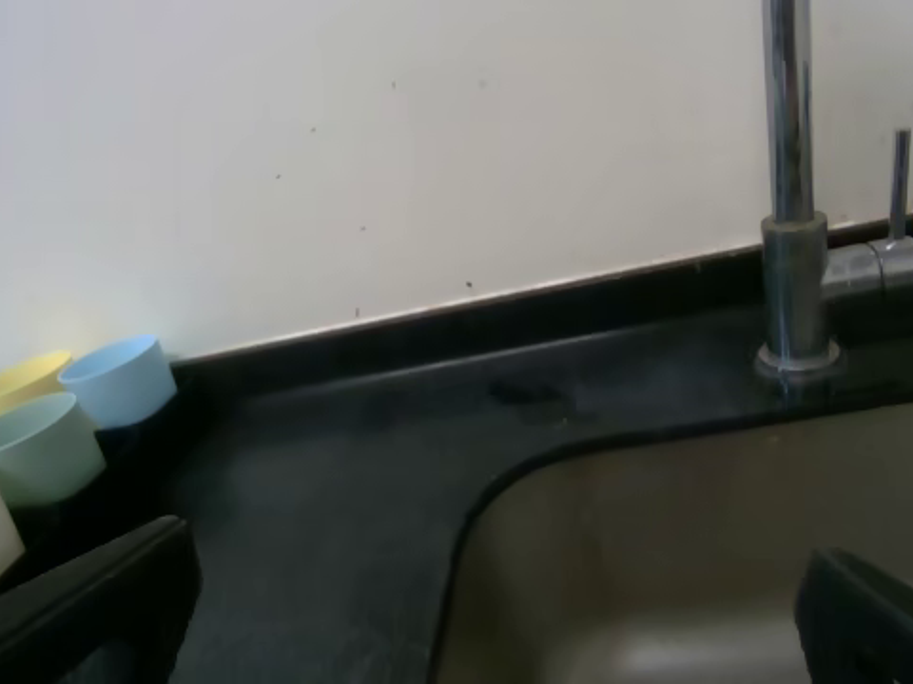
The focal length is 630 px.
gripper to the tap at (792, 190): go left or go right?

Right.

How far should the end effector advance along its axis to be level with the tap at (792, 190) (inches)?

Roughly 11.2 inches.

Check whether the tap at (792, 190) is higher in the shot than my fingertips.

Yes.

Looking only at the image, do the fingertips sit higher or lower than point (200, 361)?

Lower.

